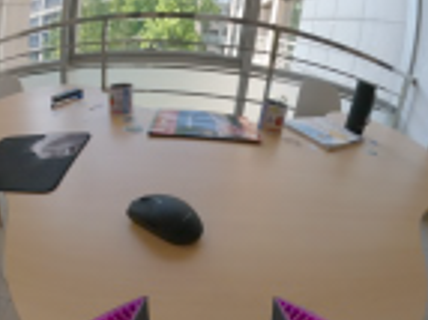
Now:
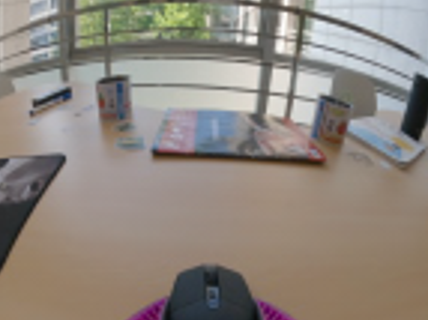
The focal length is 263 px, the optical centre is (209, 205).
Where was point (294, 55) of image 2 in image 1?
[269, 66]
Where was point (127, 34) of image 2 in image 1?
[122, 43]
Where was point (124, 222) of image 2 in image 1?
[132, 166]
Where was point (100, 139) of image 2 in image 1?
[112, 125]
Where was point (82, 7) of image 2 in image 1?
[83, 16]
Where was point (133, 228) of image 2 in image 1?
[138, 168]
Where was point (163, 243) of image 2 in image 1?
[154, 174]
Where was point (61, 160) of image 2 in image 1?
[87, 136]
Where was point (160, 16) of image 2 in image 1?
[152, 29]
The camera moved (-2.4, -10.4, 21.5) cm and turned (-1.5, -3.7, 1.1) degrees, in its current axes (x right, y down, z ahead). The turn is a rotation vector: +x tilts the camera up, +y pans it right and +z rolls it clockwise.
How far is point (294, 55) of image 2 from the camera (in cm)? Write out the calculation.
Match in image 1: (269, 66)
Lens distortion: too large to triangulate
Depth ≈ 146.9 cm
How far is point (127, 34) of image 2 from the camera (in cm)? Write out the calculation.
Match in image 1: (122, 43)
Lens distortion: too large to triangulate
Depth ≈ 147.4 cm
